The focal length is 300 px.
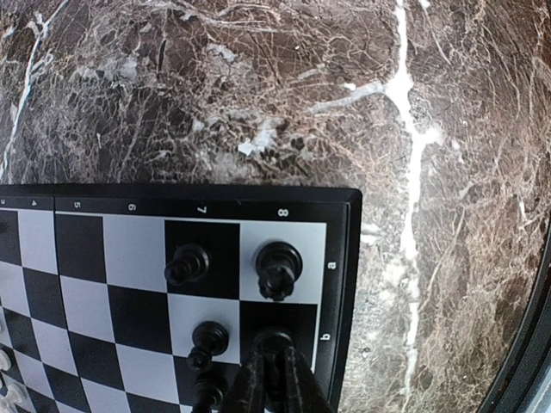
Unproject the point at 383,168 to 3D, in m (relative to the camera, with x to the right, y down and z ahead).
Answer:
(0.051, -0.017, 0.123)

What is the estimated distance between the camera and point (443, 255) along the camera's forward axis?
124 mm

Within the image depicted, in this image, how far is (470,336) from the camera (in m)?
0.12

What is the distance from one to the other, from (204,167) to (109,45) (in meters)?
0.09

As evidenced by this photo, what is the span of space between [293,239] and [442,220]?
0.240ft

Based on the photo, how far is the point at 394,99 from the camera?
4.74 inches

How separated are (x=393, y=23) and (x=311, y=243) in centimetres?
11.3

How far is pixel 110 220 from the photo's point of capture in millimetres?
118

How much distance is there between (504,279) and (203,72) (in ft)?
0.62

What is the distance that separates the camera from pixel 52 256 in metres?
0.12

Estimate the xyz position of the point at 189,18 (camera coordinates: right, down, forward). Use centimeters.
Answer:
(-3.9, -9.5, 12.5)

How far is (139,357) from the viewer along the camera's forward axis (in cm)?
12.2

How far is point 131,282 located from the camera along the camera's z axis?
0.390 ft

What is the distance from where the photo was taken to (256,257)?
0.11m
